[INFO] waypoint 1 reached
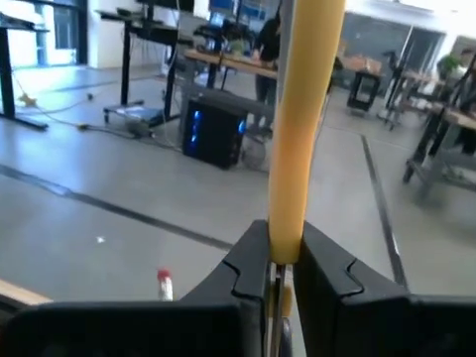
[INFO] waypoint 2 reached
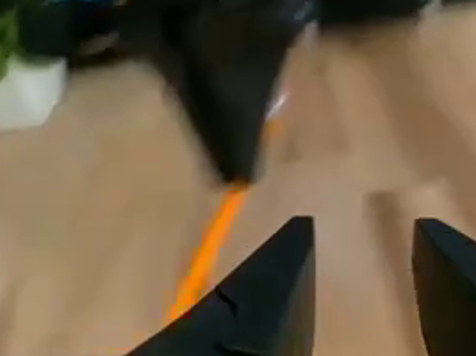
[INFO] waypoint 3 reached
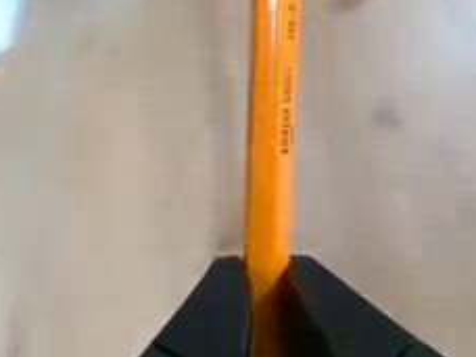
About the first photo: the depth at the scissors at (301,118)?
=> 8 cm.
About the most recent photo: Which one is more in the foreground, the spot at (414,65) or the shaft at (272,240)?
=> I'd say the shaft at (272,240).
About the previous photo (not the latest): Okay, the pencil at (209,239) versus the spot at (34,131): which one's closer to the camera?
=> Looks like the pencil at (209,239).
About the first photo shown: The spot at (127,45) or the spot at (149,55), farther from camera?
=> That's the spot at (149,55).
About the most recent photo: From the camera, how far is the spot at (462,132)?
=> 19 cm, roughly.
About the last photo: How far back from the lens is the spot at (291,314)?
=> 9 cm, roughly.
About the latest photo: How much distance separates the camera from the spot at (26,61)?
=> Somewhere near 35 cm.
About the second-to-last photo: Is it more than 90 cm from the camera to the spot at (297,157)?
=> no
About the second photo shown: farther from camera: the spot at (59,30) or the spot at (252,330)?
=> The spot at (59,30) is the more distant one.
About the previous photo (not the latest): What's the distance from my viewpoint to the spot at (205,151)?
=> Looks like 25 cm.
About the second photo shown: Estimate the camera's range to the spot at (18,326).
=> I'd say 31 cm.
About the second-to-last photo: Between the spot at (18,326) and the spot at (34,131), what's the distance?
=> They're about 19 cm apart.
